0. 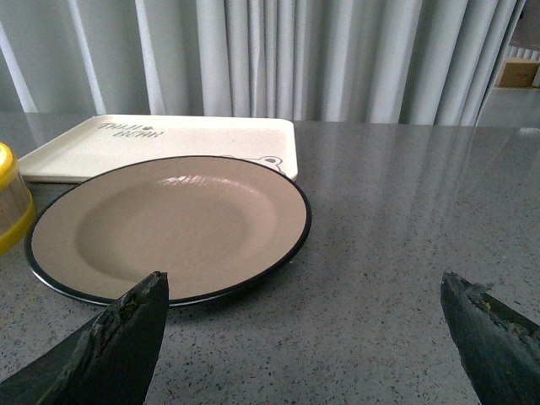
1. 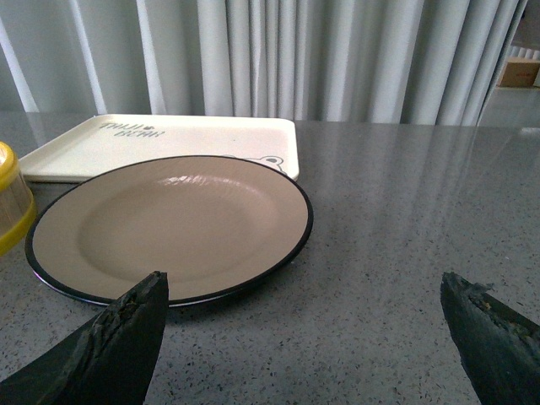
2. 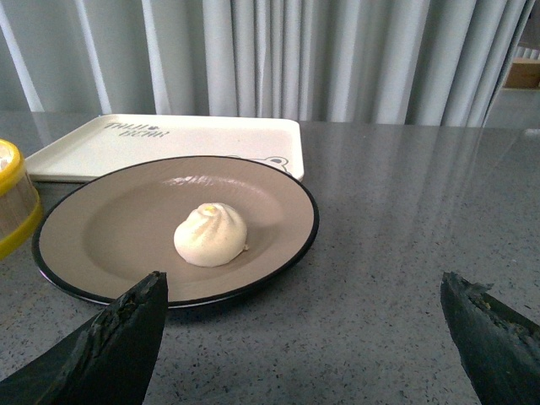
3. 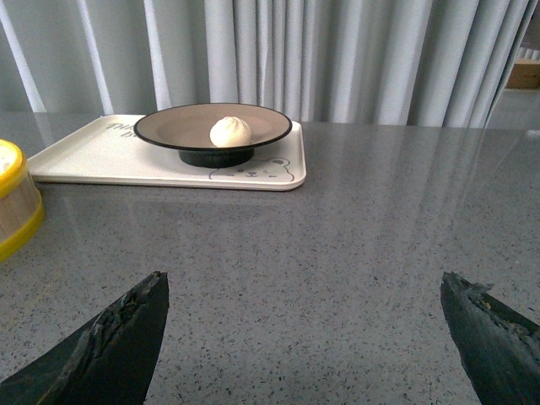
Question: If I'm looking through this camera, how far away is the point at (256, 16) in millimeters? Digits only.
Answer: 593

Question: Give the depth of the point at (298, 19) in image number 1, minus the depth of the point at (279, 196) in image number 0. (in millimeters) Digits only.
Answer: 273

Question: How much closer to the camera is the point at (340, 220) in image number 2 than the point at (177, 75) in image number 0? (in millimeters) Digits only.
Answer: 308

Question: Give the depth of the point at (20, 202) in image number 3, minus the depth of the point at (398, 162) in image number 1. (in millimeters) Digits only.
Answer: -198

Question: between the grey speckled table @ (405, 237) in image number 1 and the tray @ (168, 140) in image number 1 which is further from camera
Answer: tray

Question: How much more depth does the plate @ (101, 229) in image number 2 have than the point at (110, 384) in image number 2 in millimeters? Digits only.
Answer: 217

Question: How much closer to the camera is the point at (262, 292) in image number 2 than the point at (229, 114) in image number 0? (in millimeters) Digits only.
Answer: 432

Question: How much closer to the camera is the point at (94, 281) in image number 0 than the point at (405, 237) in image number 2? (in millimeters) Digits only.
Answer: 123

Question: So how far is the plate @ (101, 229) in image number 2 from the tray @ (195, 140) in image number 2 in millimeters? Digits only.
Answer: 313

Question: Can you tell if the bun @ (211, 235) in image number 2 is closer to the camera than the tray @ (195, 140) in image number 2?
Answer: Yes.

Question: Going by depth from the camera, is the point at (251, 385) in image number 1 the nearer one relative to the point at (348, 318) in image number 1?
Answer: Yes.

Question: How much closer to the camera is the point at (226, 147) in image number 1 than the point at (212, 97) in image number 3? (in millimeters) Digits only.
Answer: 140

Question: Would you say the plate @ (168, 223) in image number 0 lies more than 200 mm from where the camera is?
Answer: Yes.

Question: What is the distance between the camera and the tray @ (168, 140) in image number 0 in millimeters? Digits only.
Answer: 573

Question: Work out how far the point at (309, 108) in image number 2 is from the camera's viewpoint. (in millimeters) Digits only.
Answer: 691

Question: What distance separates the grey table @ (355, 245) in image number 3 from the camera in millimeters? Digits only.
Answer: 330

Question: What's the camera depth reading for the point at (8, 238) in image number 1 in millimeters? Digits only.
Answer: 309

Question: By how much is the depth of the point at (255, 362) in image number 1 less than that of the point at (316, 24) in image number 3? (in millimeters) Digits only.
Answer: 381

